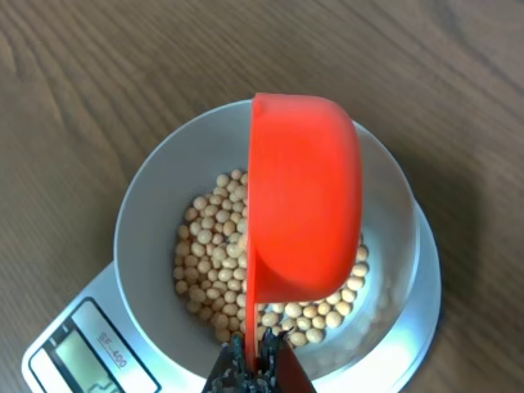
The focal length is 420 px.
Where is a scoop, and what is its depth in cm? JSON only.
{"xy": [306, 161], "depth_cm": 9.6}
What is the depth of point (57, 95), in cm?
31.1
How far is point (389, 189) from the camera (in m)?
0.162
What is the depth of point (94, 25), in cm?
32.7
